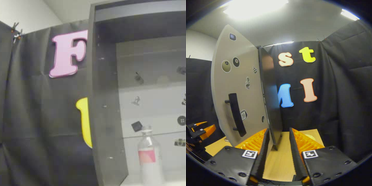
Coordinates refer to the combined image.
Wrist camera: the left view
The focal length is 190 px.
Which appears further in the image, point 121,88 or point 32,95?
point 32,95

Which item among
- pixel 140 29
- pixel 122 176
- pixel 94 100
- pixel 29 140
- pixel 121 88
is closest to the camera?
pixel 94 100

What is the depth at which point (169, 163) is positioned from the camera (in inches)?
25.87

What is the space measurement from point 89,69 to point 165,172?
519mm

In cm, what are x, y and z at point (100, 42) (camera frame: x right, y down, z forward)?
(1.8, -19.6, 63.7)

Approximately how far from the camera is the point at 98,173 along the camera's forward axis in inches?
17.90

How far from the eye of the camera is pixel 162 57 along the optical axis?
77.4 cm

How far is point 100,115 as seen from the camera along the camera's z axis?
54.0 cm

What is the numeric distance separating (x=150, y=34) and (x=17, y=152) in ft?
3.394

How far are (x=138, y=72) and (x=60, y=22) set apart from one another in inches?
102.72

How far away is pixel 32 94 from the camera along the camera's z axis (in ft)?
3.753

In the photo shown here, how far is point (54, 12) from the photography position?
277.8 cm

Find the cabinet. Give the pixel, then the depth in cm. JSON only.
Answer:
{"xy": [107, 98], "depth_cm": 63.0}

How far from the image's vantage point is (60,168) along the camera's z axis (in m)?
0.981

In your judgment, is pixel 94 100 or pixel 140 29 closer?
pixel 94 100

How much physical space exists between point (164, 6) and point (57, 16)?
107.08 inches

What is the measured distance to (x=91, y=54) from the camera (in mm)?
541

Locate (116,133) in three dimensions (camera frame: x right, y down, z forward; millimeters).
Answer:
(83, 167, 675)
